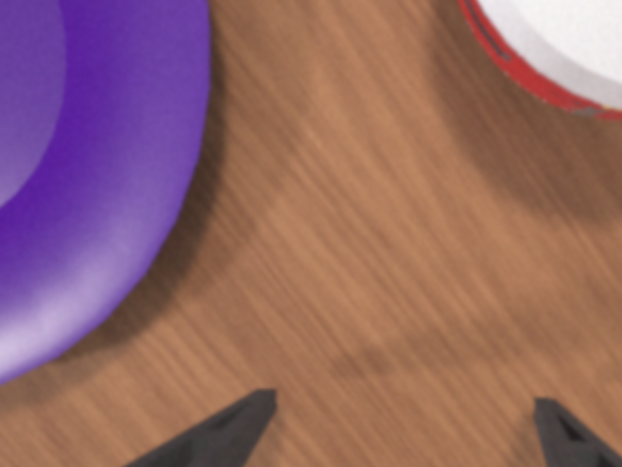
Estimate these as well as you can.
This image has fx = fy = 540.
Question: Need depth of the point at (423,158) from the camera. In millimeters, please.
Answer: Approximately 132 mm.

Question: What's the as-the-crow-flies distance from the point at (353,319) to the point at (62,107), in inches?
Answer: Roughly 3.5 in in a straight line.

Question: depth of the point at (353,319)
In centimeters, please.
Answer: Depth: 14.4 cm.

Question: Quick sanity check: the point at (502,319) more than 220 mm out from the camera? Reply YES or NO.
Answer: NO

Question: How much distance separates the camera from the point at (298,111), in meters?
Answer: 0.138 m from the camera.

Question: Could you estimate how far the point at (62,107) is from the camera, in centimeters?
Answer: Its depth is about 14.8 cm.

